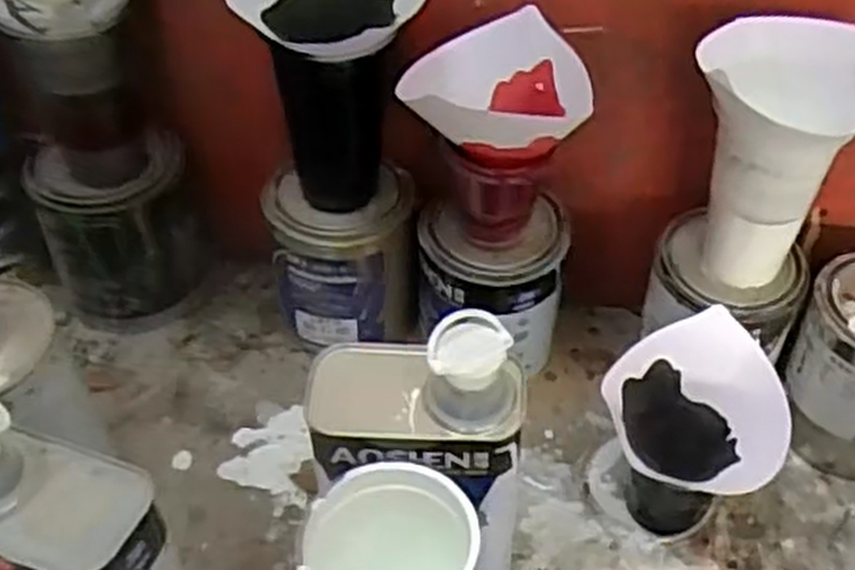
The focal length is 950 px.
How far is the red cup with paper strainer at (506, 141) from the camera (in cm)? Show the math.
Endpoints: (425, 53), (518, 235)
Physical size ≈ 13.7 cm
Size in the image = sqrt((518 - 425)^2 + (235 - 53)^2) = 204 px
Depth = focal length * physical size / size in the image = 950 * 13.7 / 204 = 63.8 cm
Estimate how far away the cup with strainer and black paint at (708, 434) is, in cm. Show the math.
Endpoints: (622, 493), (786, 393)
Physical size ≈ 12.9 cm
Size in the image = sqrt((786 - 622)^2 + (493 - 393)^2) = 192 px
Depth = focal length * physical size / size in the image = 950 * 12.9 / 192 = 63.8 cm
